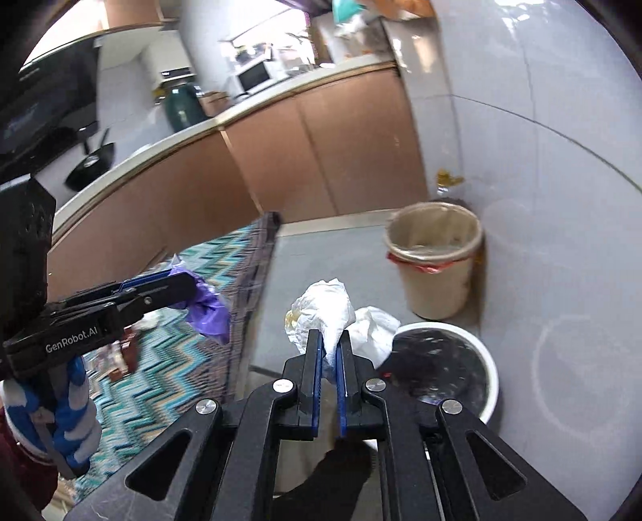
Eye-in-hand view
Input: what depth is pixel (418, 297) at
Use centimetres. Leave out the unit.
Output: 67.6
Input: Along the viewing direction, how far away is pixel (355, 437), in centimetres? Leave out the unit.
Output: 6.6
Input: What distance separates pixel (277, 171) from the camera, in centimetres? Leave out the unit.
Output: 114.5
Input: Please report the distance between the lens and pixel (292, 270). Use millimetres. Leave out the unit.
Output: 1160
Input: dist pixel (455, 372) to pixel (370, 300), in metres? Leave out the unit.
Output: 0.479
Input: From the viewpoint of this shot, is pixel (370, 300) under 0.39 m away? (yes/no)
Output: no
